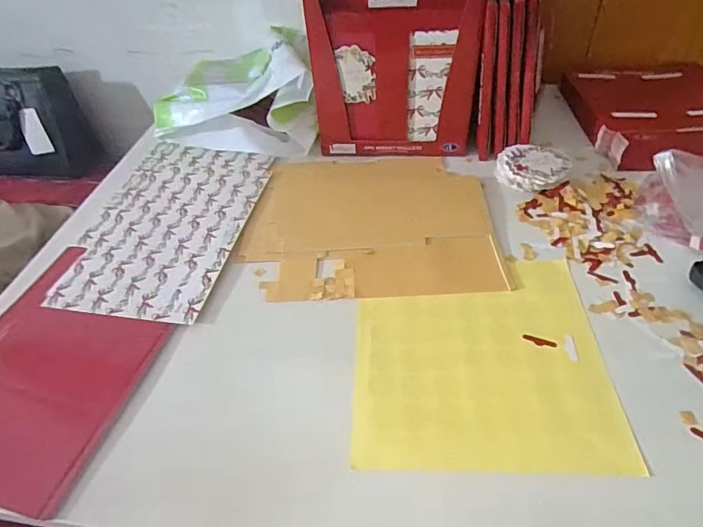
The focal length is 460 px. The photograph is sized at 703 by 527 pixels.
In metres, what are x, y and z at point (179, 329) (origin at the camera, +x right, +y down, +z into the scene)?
(-0.169, 0.065, 0.450)

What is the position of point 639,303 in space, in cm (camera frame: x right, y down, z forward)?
(27.6, 3.9, 44.0)

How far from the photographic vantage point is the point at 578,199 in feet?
1.791

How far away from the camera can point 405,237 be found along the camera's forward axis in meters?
0.521

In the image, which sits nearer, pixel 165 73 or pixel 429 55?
pixel 429 55

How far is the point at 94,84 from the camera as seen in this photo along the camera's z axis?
907 mm

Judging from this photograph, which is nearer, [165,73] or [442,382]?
[442,382]

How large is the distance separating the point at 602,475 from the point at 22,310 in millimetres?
560

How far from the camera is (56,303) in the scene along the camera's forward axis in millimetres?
480

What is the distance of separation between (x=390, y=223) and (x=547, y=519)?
1.078 ft

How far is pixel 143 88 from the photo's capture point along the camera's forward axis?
3.045 feet

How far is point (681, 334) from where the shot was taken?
0.413m

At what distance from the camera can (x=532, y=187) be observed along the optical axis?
572 mm

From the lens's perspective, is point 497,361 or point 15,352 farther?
point 15,352

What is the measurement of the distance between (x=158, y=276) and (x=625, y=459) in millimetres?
464

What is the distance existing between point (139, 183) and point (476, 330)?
0.488m

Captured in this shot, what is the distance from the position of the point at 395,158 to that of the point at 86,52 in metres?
0.670

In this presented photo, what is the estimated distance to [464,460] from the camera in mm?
352

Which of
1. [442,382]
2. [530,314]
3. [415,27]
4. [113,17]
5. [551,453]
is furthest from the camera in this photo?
[113,17]

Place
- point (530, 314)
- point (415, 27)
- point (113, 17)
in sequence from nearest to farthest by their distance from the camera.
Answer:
point (530, 314), point (415, 27), point (113, 17)

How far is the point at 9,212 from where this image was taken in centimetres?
76.4

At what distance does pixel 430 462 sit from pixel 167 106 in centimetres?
56.8

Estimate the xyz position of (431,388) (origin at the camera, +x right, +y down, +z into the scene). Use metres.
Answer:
(0.068, 0.107, 0.392)
